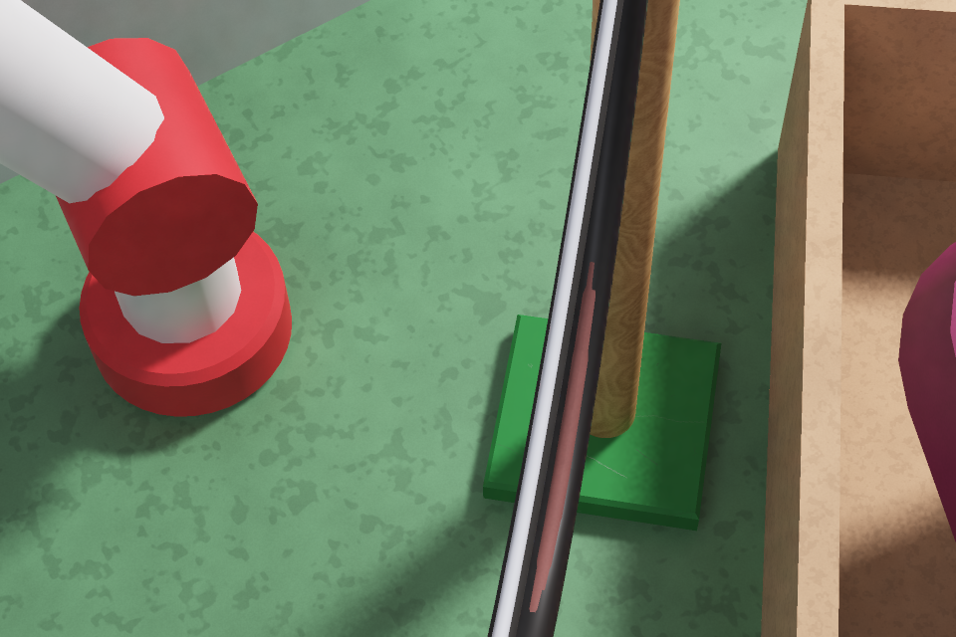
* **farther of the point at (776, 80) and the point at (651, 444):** the point at (776, 80)
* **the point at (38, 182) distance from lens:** 63.9 cm
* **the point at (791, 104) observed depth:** 78.7 cm
